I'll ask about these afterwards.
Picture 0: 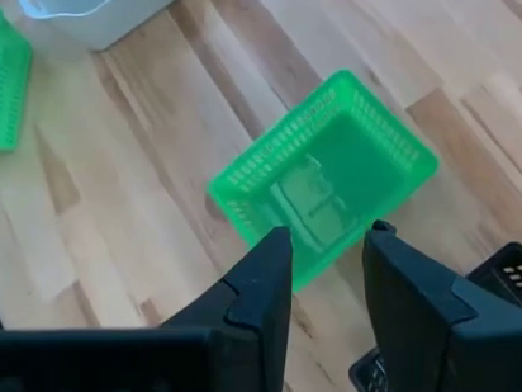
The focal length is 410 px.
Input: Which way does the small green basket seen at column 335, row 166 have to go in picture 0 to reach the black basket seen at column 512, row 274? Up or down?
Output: down
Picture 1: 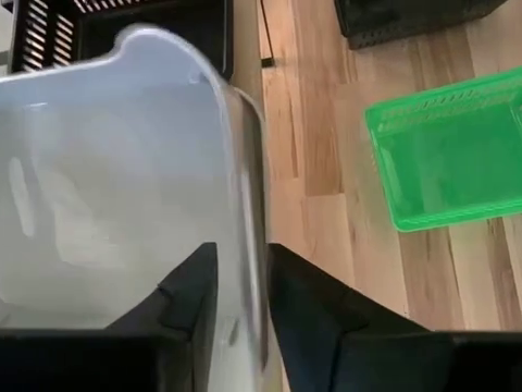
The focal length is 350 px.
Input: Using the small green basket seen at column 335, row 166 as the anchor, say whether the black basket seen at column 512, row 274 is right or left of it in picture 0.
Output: right
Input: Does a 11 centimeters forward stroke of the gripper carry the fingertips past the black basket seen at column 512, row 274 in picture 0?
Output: no
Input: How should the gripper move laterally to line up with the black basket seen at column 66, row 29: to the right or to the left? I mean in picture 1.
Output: left
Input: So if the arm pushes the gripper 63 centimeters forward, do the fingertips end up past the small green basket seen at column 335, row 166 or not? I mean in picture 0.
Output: yes
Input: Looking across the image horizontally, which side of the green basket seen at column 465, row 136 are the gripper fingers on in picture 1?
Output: left
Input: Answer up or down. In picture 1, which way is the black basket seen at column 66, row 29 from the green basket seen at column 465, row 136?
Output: up
